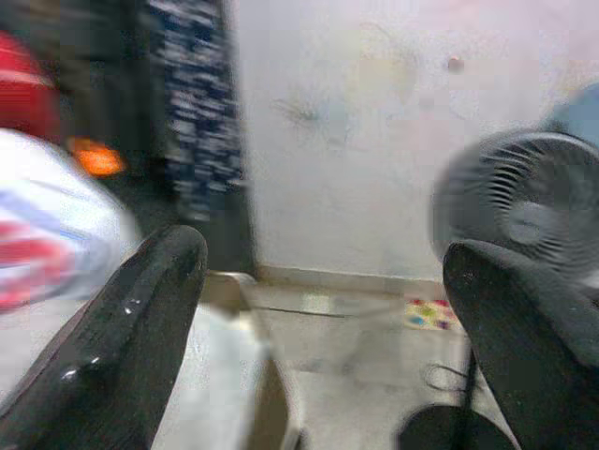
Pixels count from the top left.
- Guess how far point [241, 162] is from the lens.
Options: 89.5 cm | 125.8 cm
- 125.8 cm
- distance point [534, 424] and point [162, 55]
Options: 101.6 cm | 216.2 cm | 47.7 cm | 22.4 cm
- 101.6 cm
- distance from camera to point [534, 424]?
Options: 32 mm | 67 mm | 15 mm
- 67 mm
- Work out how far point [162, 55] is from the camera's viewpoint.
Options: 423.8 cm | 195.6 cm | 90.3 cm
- 90.3 cm
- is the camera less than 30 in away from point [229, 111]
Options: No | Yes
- No
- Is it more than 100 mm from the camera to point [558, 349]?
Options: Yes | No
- No
